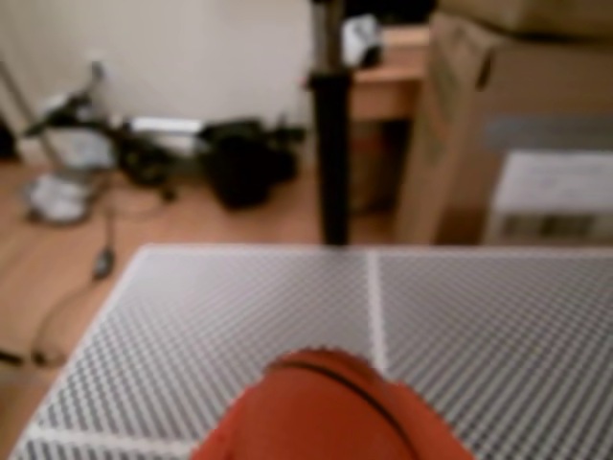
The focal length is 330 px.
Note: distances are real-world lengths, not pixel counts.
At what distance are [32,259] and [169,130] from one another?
0.587m

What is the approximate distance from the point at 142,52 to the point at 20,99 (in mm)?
516

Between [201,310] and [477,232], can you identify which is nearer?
[201,310]

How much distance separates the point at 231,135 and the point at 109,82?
1.715 feet

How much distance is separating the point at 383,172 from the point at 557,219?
0.571 metres

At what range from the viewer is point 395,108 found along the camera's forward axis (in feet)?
2.725

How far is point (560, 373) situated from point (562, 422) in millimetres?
40

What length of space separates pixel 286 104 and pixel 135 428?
1.107 meters

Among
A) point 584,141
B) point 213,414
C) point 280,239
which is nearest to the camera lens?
point 213,414

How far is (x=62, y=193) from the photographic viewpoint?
112.1 centimetres

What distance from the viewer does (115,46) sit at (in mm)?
1087

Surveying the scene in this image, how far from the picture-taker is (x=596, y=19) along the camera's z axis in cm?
34.9

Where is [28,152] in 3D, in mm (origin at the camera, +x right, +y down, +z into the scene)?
(-1089, -323, 1302)

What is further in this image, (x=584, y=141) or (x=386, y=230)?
(x=386, y=230)

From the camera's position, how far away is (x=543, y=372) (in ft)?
0.868

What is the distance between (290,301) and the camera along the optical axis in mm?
331

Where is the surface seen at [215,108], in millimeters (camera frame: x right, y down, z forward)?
(-320, -454, 1203)

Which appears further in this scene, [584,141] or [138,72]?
[138,72]

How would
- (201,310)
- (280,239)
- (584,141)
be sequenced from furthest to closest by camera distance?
(280,239) → (584,141) → (201,310)

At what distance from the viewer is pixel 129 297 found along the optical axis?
348 mm

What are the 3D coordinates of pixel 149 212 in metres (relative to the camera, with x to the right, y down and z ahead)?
(-0.541, -0.079, 1.167)

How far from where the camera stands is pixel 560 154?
0.425m

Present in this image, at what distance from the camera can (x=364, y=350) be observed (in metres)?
0.289
